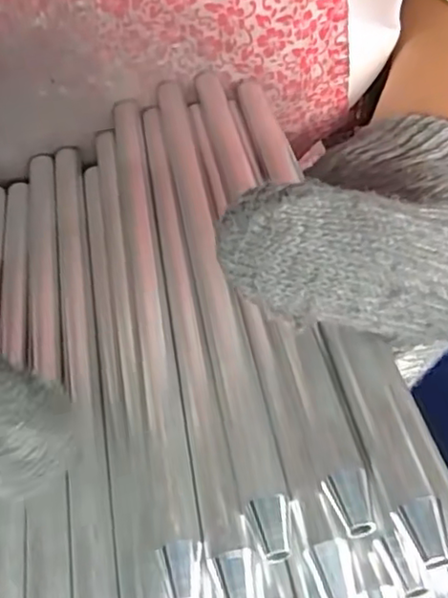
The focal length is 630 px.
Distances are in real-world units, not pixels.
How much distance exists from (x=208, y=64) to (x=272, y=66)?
2.2 cm

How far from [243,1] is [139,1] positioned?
1.26 inches

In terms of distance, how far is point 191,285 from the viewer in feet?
0.51

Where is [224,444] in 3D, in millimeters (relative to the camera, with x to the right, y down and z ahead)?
(0, 28, 130)

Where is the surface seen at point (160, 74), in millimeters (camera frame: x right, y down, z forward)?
(-22, -76, 206)

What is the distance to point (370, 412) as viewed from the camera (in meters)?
0.12

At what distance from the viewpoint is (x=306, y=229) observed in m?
0.11

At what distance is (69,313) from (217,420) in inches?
2.36

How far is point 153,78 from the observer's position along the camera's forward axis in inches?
8.14

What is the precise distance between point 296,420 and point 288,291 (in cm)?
2.7

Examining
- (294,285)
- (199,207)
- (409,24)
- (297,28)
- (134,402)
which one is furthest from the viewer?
(409,24)

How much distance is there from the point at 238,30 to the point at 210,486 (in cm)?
14.0

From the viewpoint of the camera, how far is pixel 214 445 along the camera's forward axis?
131 millimetres

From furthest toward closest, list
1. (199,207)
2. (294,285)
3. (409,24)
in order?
(409,24)
(199,207)
(294,285)

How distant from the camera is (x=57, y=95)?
7.95 inches

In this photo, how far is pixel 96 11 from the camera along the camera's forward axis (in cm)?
18.4

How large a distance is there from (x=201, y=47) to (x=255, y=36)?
1.8 cm

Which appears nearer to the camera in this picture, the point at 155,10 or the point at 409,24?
the point at 155,10

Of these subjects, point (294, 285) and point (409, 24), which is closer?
point (294, 285)

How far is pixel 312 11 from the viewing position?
19.2 cm

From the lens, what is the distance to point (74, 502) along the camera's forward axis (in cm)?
14.2

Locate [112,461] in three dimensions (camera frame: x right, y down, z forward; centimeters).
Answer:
(-2.5, 3.6, 14.7)
